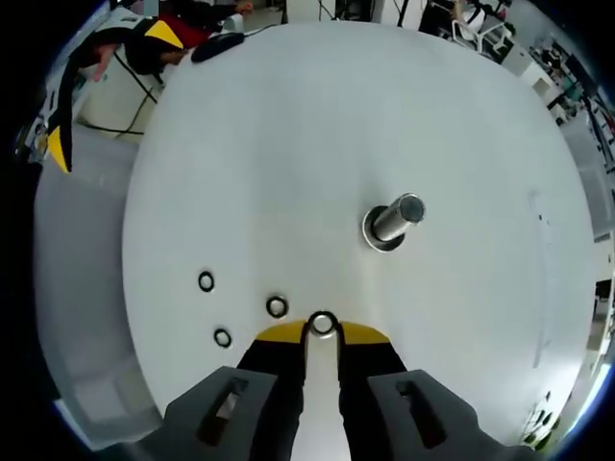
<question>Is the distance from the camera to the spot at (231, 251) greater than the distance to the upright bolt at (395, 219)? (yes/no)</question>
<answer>Yes</answer>
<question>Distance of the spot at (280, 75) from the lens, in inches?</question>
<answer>8.1 in</answer>
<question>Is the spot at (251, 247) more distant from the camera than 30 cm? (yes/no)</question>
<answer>No</answer>
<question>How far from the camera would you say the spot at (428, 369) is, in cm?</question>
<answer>13.9 cm</answer>
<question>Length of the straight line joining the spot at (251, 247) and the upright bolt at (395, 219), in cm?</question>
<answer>11.6 cm</answer>
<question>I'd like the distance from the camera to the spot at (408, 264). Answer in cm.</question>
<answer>15.9 cm</answer>
